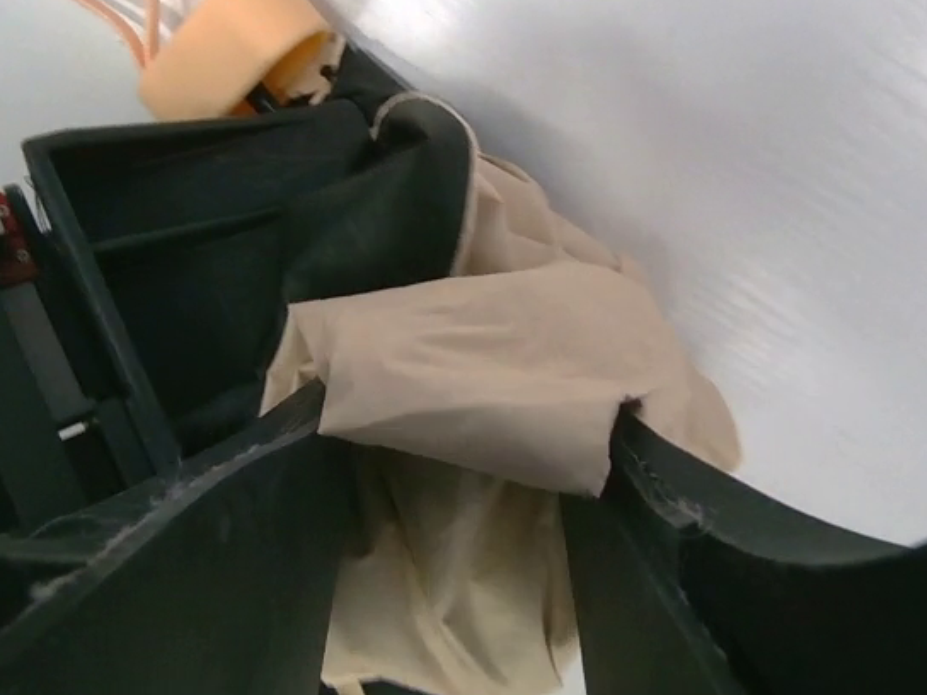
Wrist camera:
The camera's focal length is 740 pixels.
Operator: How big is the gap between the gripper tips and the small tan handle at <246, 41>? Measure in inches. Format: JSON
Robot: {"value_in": 4.0}
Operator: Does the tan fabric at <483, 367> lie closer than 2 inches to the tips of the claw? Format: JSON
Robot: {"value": true}
